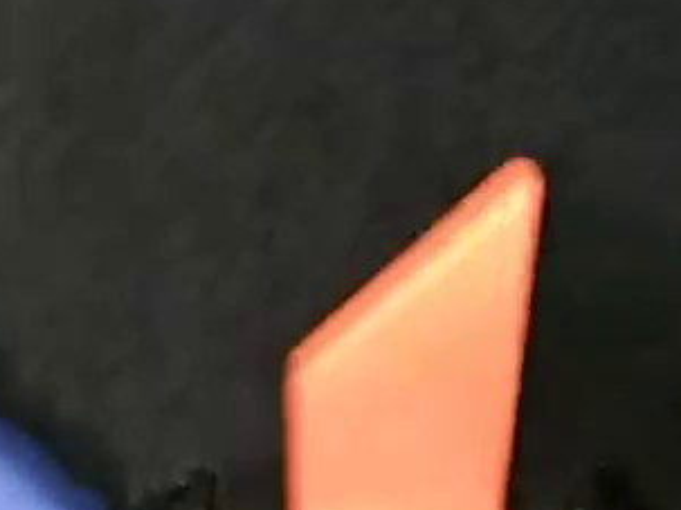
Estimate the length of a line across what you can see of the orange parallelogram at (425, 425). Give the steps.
True size ≈ 2.8 cm
Opposite edges: (284, 407), (516, 437)
Size in the image = √((516 − 284)² + (437 − 407)²) = 234 px
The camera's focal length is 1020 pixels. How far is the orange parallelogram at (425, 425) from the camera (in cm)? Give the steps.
Depth = focal length × true size ÷ size in the image = 1020 × 2.8 ÷ 234 = 12.2 cm
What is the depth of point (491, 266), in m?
0.110
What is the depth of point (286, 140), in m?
0.110
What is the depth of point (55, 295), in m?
0.121
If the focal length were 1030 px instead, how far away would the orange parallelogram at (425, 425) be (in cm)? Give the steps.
Depth = focal length × true size ÷ size in the image = 1030 × 2.8 ÷ 234 = 12.3 cm
